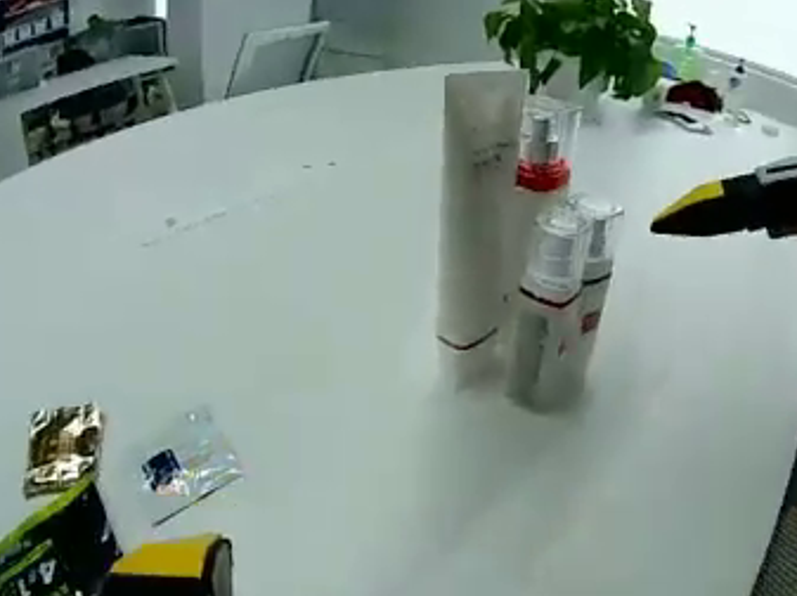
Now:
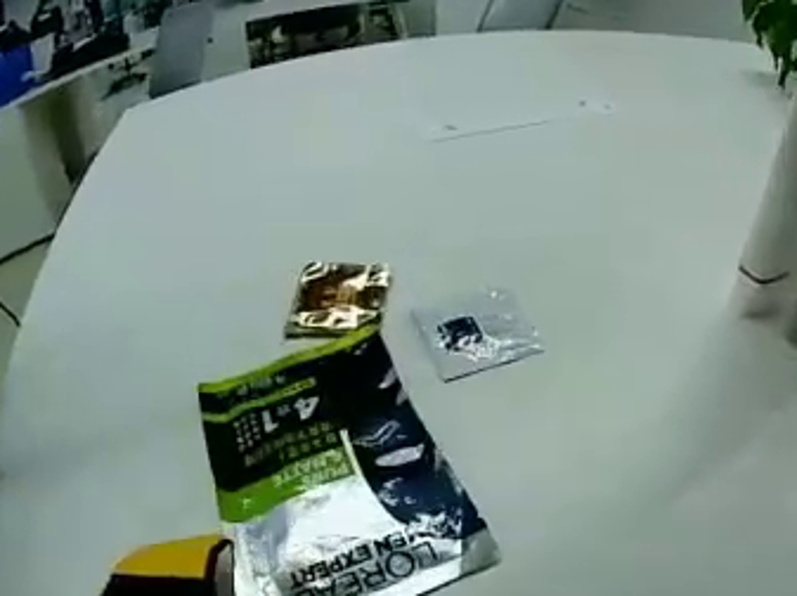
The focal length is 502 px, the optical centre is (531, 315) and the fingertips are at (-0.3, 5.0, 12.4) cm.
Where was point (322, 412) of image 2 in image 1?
[60, 575]
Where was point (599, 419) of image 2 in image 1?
[301, 542]
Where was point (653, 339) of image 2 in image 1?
[356, 436]
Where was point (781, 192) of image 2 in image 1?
[459, 245]
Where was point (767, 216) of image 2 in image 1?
[451, 274]
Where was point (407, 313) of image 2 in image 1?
[118, 454]
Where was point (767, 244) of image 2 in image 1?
[460, 306]
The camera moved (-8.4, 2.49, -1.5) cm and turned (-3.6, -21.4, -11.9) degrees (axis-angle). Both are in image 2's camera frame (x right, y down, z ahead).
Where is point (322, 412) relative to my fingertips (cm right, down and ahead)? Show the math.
Same point in image 1: (60, 575)
Lens distortion: too large to triangulate
Depth by eye ≈ 24.4 cm
Right of the camera ≈ -11.0 cm
Down from the camera ≈ 5.1 cm
Offset = (right, down, depth) - fingertips = (-11.0, 5.1, 24.4) - (-0.3, 5.0, 12.4) = (-10.7, 0.1, 12.0) cm
Between the fingers? no
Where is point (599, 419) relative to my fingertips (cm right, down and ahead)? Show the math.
Same point in image 1: (301, 542)
Lens distortion: too large to triangulate
Depth by eye ≈ 26.1 cm
Right of the camera = (x - centre x) × depth / focal length = (599 - 531) × 26.1 / 502 = 3.5 cm
Down from the camera = (y - centre y) × depth / focal length = (419 - 315) × 26.1 / 502 = 5.4 cm
Offset = (right, down, depth) - fingertips = (3.5, 5.4, 26.1) - (-0.3, 5.0, 12.4) = (3.8, 0.4, 13.7) cm
Between the fingers? no
